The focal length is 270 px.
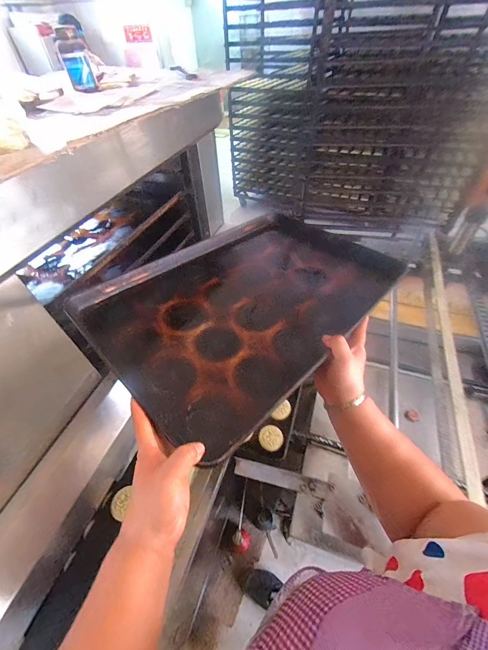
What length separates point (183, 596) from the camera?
1047 mm

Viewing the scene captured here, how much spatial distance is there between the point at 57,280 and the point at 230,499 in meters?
1.090

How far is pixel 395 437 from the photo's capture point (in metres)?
0.396

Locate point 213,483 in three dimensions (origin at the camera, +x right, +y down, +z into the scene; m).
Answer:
(-0.086, 0.451, 0.775)

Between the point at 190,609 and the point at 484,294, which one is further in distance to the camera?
the point at 190,609

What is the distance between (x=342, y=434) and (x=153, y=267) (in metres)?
0.485

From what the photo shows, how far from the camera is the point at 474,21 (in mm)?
1656

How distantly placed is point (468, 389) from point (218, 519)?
43.06 inches

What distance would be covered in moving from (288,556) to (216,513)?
343mm

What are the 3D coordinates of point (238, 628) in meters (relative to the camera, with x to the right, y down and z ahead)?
(-0.020, 1.145, 1.025)

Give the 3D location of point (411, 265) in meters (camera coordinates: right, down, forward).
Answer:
(0.644, -0.227, 1.045)

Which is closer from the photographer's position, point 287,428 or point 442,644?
point 442,644

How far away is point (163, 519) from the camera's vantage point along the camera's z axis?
26.8 cm

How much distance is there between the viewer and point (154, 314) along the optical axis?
1.657 feet

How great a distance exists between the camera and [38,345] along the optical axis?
1.576ft

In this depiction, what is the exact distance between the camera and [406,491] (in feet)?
1.216

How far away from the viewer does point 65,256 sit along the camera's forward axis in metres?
0.700

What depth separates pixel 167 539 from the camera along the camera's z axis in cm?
27.3

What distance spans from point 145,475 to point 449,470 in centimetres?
61.8

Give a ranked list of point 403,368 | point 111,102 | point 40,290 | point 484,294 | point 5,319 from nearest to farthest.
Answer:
point 5,319, point 111,102, point 40,290, point 484,294, point 403,368

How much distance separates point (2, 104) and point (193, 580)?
4.912ft

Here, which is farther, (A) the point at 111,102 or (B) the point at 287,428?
(B) the point at 287,428

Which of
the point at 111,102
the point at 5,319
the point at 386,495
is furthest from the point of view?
the point at 111,102
